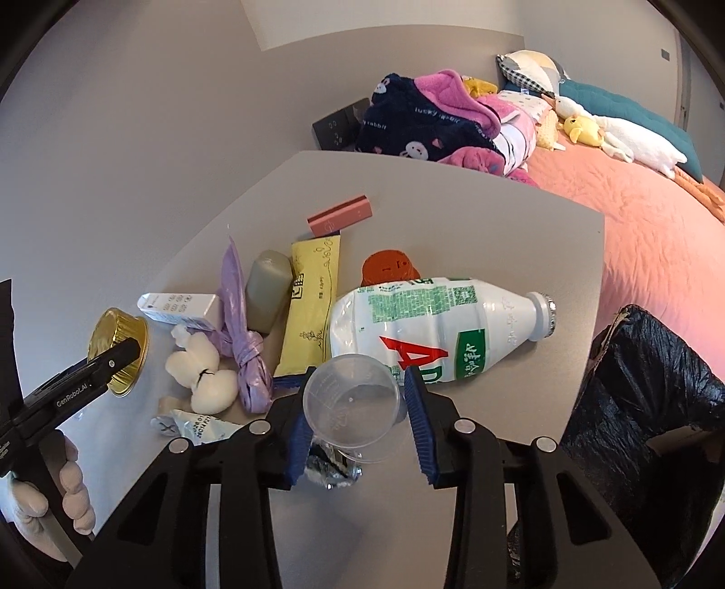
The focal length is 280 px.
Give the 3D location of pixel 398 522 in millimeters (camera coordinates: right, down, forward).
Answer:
(20, 124, 123)

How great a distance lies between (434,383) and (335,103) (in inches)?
21.52

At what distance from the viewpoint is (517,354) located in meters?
0.163

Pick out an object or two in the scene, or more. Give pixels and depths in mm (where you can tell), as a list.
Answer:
- clear plastic cup (354, 407)
- bed (635, 204)
- crushed white bottle (434, 330): 149 mm
- yellow packet (311, 312): 194 mm
- knotted purple bag (239, 326): 194 mm
- pink box (340, 215): 264 mm

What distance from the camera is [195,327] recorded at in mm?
233

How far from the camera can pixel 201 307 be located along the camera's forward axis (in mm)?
221

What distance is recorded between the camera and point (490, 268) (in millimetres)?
207

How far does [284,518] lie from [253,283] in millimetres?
173

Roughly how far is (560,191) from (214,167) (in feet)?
2.864

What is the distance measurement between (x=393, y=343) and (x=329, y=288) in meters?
0.079

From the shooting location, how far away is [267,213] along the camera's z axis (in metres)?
0.340

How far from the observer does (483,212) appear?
0.246 meters

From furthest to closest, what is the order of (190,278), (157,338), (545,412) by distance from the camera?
(190,278)
(157,338)
(545,412)

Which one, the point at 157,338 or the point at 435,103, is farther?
the point at 435,103

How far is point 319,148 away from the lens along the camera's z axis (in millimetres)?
480

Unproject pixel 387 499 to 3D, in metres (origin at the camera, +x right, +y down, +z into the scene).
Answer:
(0.014, 0.113, 0.133)

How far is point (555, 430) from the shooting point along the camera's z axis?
0.419 ft

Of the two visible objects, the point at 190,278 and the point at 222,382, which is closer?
the point at 222,382
